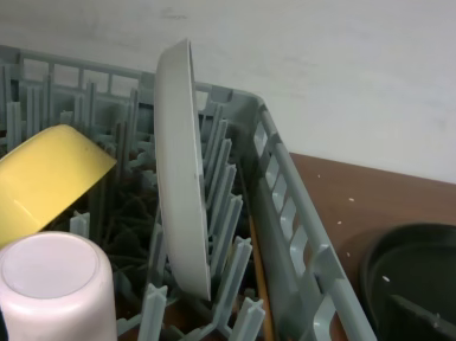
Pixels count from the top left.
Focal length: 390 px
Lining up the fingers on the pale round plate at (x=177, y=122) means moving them 9 millimeters to the left and 12 millimeters up.
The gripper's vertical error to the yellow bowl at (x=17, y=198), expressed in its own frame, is 46 millimeters down.
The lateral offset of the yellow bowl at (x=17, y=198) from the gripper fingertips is 115 millimeters to the left.
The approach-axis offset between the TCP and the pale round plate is 123 millimeters.
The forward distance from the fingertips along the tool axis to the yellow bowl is 148 millimeters.
